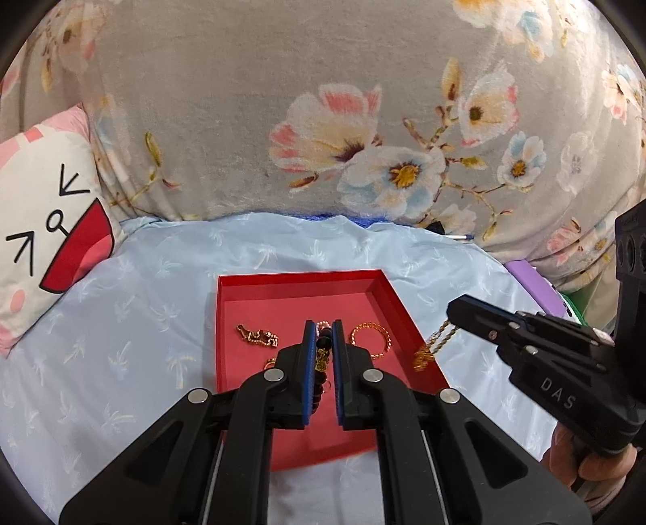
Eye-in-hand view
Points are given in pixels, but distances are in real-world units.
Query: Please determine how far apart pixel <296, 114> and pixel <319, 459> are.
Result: About 46.2 cm.
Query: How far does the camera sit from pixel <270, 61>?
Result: About 26.7 cm.
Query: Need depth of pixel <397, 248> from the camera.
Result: About 47.0 cm.
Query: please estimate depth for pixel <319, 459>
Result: About 19.5 cm.
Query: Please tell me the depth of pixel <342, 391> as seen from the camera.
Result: About 7.3 cm.
